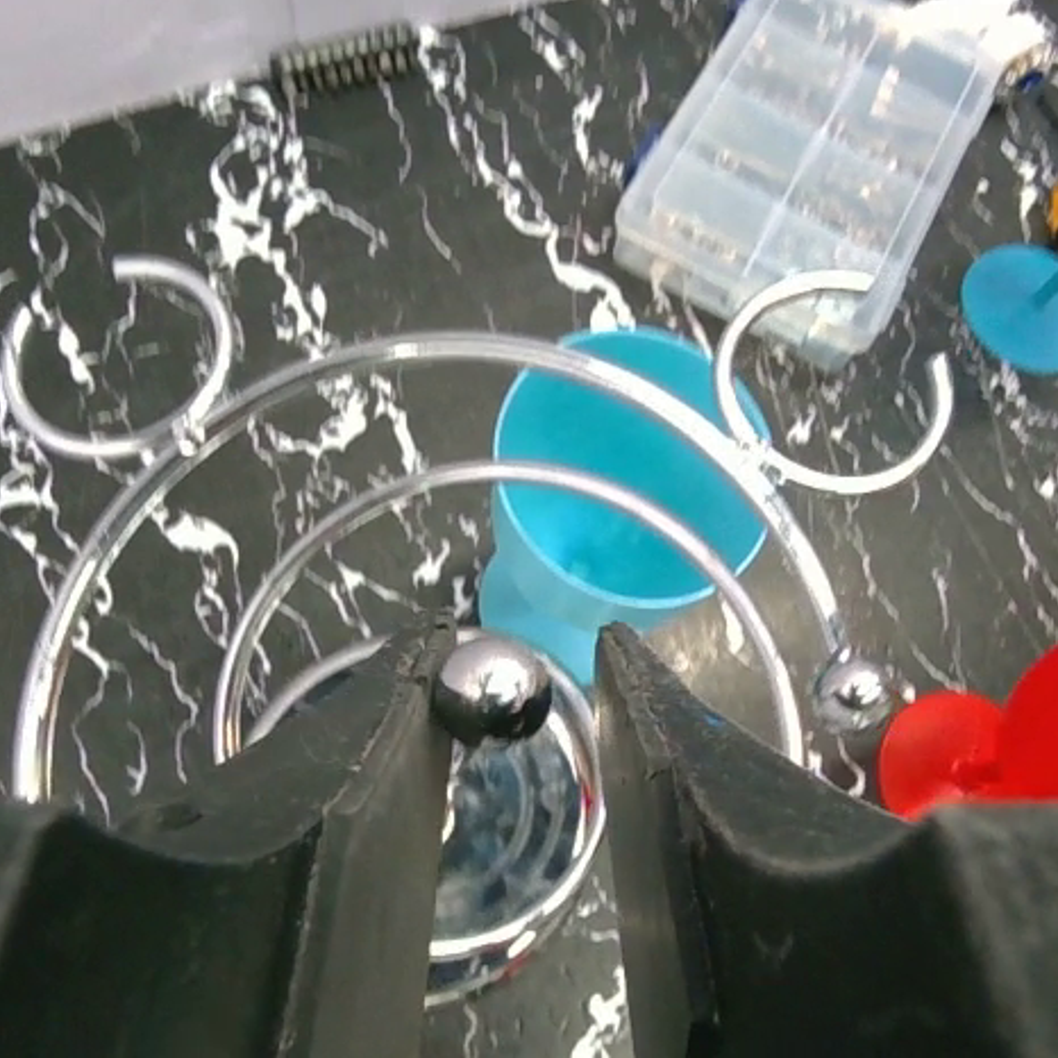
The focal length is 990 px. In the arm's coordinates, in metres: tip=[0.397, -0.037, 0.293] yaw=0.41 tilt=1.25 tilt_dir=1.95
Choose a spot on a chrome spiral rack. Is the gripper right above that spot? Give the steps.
Chrome spiral rack: at (523, 807)
Going straight down, the gripper lands at: (460, 805)
Error right in the image ≈ 0.026 m
Error up in the image ≈ 0.000 m
Image right, in the arm's axes = (cos(yaw), sin(yaw)) = (cos(0.41), sin(0.41)) = (0.917, 0.399)
Image up, in the arm's axes = (-sin(yaw), cos(yaw)) = (-0.399, 0.917)
Move = error right × image right + error up × image up = 0.026 × (0.917, 0.399) + 0.000 × (-0.399, 0.917) = (0.024, 0.010) m
Goal = tip + move = (0.397, -0.037) + (0.024, 0.010) = (0.421, -0.027) m
Distance to move = √(0.024² + 0.010²) = 0.026 m
Lined up (within 0.02 m)? 0.026 ≥ 0.02, so no
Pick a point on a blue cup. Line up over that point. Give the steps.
Blue cup: at (584, 593)
Going straight down, the gripper lands at: (460, 805)
Error right in the image ≈ 0.026 m
Error up in the image ≈ 0.040 m
Image right, in the arm's axes = (cos(yaw), sin(yaw)) = (cos(0.41), sin(0.41)) = (0.917, 0.399)
Image up, in the arm's axes = (-sin(yaw), cos(yaw)) = (-0.399, 0.917)
Move = error right × image right + error up × image up = 0.026 × (0.917, 0.399) + 0.040 × (-0.399, 0.917) = (0.008, 0.047) m
Goal = tip + move = (0.397, -0.037) + (0.008, 0.047) = (0.405, 0.010) m
Distance to move = √(0.008² + 0.047²) = 0.048 m
Lined up already (within 0.02 m)? 0.048 ≥ 0.02, so no
